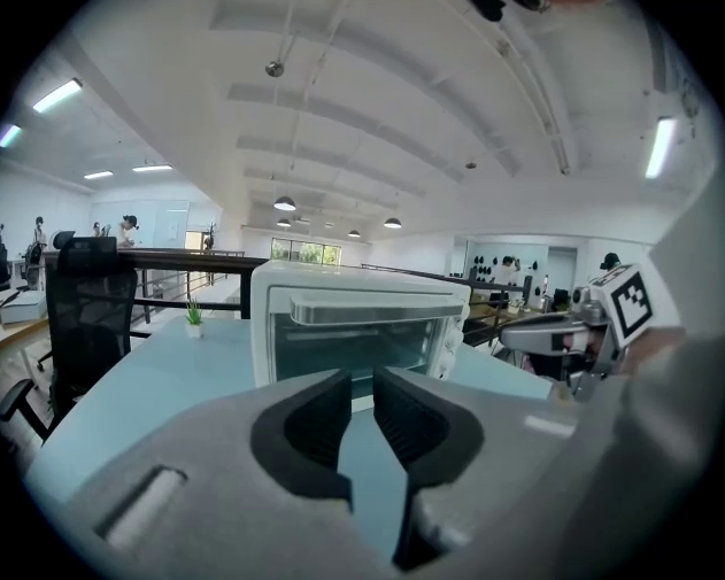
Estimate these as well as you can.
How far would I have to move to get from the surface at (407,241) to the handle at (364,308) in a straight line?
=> About 19.6 feet apart.
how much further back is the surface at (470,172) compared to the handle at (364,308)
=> by 9.7 feet
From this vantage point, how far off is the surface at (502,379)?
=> It's about 1.4 feet away.
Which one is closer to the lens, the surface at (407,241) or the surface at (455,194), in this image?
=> Going with the surface at (455,194).
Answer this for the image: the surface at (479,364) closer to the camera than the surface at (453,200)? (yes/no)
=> Yes
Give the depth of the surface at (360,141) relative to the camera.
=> 9.6 feet.
